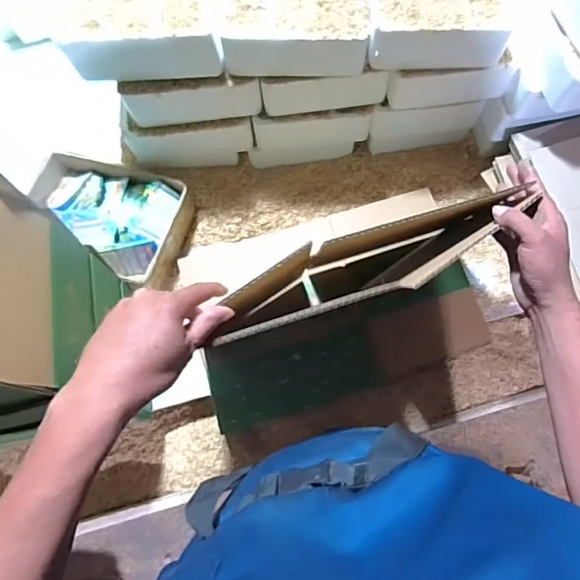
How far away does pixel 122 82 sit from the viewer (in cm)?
62.1

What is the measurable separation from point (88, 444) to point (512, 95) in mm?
685

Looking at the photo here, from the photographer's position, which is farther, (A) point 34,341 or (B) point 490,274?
(B) point 490,274

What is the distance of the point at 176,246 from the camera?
78.1 centimetres

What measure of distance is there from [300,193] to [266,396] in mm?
335

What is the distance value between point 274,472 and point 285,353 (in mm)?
352

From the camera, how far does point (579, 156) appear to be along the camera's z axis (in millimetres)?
644

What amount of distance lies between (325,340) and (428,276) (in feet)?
0.86

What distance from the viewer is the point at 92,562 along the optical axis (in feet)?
4.46

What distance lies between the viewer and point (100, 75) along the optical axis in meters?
0.60

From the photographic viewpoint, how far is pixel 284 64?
2.027ft

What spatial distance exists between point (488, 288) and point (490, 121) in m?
0.28

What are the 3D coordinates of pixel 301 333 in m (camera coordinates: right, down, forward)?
(0.022, 0.062, 0.700)

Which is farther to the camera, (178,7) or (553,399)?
(178,7)

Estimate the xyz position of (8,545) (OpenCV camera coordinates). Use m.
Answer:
(-0.180, 0.165, 0.343)

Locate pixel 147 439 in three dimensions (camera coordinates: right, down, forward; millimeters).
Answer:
(-220, 235, 804)

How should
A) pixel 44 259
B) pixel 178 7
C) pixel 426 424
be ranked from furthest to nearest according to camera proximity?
pixel 426 424 > pixel 178 7 > pixel 44 259

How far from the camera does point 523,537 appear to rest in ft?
0.72

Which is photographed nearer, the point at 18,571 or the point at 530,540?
the point at 530,540

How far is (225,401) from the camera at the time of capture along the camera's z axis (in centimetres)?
70.4

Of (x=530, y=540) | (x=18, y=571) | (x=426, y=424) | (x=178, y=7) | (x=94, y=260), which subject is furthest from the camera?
(x=426, y=424)

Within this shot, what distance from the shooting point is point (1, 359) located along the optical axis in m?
0.43

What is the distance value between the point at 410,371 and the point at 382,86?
16.93 inches
